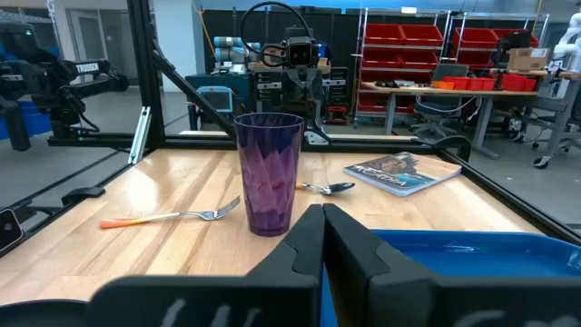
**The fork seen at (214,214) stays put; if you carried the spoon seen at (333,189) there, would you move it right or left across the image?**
left

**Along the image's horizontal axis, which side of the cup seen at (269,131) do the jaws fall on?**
right

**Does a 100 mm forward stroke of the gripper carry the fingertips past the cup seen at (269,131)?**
no

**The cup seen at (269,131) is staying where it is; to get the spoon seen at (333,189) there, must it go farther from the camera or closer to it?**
closer

